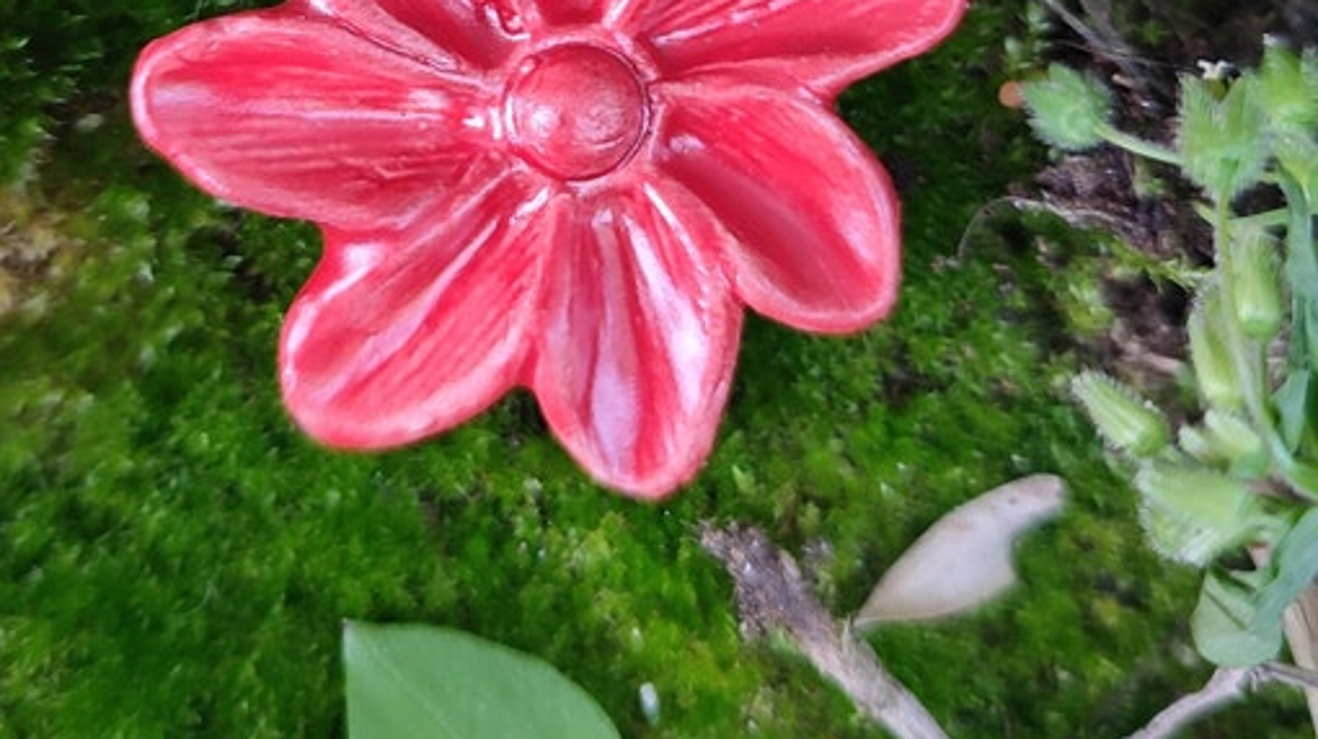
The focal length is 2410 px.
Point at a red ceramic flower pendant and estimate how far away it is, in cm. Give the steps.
Pixel: (551, 99)
Endpoints: (148, 138), (954, 21)
Size in the image = √((954 − 148)² + (138 − 21)²) = 814 px
Real size ≈ 4.4 cm
Distance from the camera = focal length × real size ÷ size in the image = 2410 × 4.4 ÷ 814 = 13.0 cm
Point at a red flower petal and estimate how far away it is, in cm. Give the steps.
Pixel: (306, 120)
Endpoints: (133, 83), (476, 153)
Size in the image = √((476 − 133)² + (153 − 83)²) = 350 px
Real size ≈ 1.9 cm
Distance from the camera = focal length × real size ÷ size in the image = 2410 × 1.9 ÷ 350 = 13.1 cm
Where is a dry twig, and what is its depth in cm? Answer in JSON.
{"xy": [851, 670], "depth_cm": 14.1}
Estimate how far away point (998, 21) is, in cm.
14.3
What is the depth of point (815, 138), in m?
0.128
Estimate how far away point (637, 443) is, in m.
0.129
